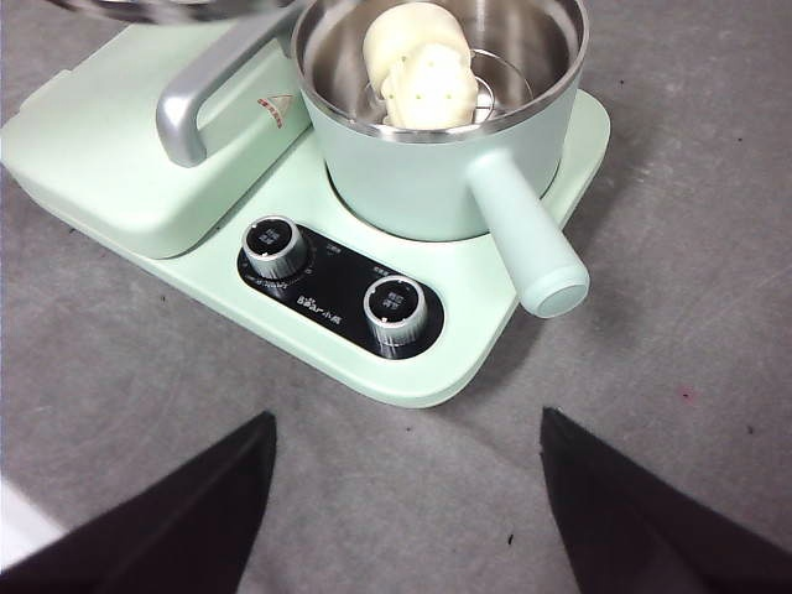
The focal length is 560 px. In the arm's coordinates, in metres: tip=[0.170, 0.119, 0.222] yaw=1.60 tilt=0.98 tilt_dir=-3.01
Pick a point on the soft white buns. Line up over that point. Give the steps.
Soft white buns: at (421, 56)
Going straight down, the gripper lands at: (461, 576)
Error right in the image ≈ -0.001 m
Error up in the image ≈ 0.234 m
Image right, in the arm's axes = (cos(yaw), sin(yaw)) = (cos(1.60), sin(1.60)) = (-0.029, 1.000)
Image up, in the arm's axes = (-sin(yaw), cos(yaw)) = (-1.000, -0.029)
Move = error right × image right + error up × image up = -0.001 × (-0.029, 1.000) + 0.234 × (-1.000, -0.029) = (-0.234, -0.008) m
Goal = tip + move = (0.170, 0.119) + (-0.234, -0.008) = (-0.064, 0.111) m
Length of the move = √((-0.234)² + (-0.008)²) = 0.234 m
Lined up to begin with (within 0.02 m)? 0.234 ≥ 0.02, so no
